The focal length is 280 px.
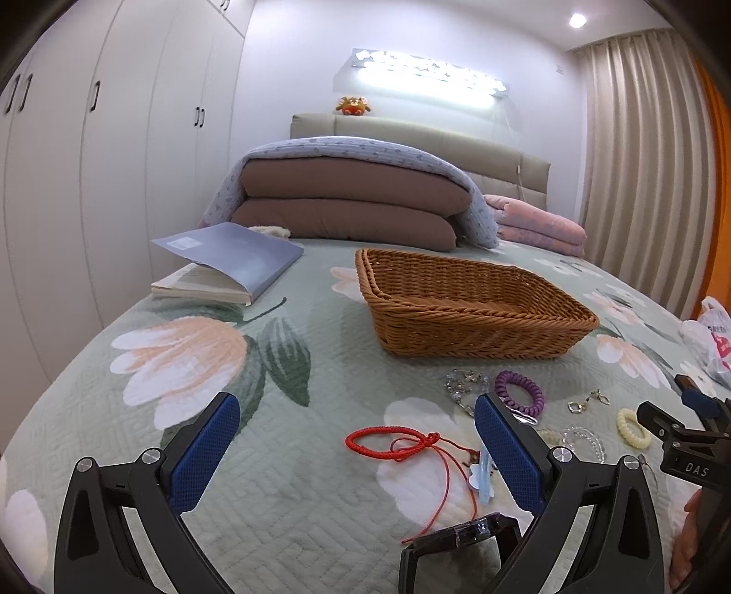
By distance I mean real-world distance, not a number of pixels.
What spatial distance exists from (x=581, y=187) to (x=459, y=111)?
1.275 meters

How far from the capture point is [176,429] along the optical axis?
0.157 m

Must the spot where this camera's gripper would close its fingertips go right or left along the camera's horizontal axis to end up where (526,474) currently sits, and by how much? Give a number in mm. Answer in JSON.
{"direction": "right", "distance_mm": 49}

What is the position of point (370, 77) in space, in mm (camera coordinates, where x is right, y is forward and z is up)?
(78, 1494, 1669)

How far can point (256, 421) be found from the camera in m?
0.180

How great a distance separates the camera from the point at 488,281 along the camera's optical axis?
39.8 cm

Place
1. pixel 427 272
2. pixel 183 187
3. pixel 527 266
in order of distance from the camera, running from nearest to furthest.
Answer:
pixel 427 272 < pixel 527 266 < pixel 183 187

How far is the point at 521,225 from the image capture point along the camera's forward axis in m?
1.232

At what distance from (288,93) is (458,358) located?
2140mm

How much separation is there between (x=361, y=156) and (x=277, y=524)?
75.4cm

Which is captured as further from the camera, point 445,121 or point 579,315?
point 445,121

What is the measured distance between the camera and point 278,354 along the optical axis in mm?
253

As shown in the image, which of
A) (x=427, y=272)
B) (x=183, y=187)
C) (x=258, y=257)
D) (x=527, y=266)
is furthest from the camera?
(x=183, y=187)

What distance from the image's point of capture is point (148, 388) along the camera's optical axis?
7.19 inches

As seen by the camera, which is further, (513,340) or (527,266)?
(527,266)

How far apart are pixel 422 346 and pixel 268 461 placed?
16.5 cm

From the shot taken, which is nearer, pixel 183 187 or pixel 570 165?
pixel 183 187

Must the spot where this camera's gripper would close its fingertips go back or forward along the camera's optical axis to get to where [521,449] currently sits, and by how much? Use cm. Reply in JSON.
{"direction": "back", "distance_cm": 6.2}

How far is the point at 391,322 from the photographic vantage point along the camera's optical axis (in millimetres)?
230

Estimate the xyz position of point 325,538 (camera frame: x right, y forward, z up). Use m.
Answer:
(-0.018, 0.110, -0.117)

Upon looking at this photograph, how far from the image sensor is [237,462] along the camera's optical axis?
147 millimetres

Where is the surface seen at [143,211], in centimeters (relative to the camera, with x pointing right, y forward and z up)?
(-100.0, 95.7, 46.5)

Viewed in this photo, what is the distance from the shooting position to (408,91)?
1541mm

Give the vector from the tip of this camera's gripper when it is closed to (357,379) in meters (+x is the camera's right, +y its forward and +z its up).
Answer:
(-0.002, 0.105, -0.022)

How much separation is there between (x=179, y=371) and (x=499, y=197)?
1.632 meters

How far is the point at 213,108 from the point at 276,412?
199.7 centimetres

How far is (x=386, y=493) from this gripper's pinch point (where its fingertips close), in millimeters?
73
